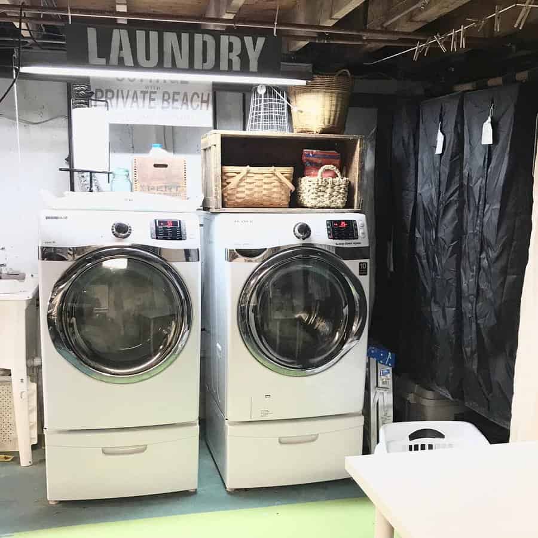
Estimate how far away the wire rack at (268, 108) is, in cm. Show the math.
Endpoints: (263, 85), (263, 132)
Physical span ≈ 27.8 cm
Span in the image = 132 - 85 = 47 px
Focal length ≈ 590 px
Distance from the camera = focal length * physical span / span in the image = 590 * 27.8 / 47 = 349.0 cm
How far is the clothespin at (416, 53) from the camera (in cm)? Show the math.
Endpoints: (418, 44), (415, 61)
Physical span ≈ 8.7 cm
Span in the image = sqrt((418 - 415)^2 + (61 - 44)^2) = 17 px
Distance from the camera = focal length * physical span / span in the image = 590 * 8.7 / 17 = 301.9 cm
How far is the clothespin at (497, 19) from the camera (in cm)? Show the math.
Endpoints: (498, 5), (496, 33)
Physical span ≈ 11.9 cm
Span in the image = sqrt((498 - 496)^2 + (33 - 5)^2) = 28 px
Distance from the camera = focal length * physical span / span in the image = 590 * 11.9 / 28 = 250.8 cm
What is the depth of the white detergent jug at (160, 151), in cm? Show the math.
Endpoints: (150, 149), (170, 154)
Physical span ≈ 12.3 cm
Span in the image = sqrt((170 - 150)^2 + (154 - 149)^2) = 21 px
Distance from the camera = focal length * physical span / span in the image = 590 * 12.3 / 21 = 345.6 cm
